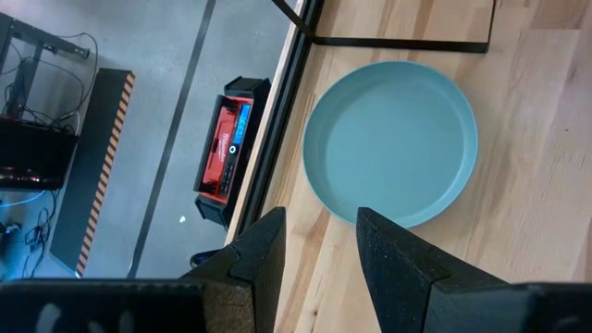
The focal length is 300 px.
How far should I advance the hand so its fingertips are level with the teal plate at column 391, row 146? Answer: 22.7cm.
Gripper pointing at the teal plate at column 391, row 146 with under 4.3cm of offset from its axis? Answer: No.
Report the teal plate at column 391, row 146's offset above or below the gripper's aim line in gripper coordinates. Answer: Down: 3.5cm.
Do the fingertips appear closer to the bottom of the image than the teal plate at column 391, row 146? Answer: Yes.
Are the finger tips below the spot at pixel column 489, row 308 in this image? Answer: No.
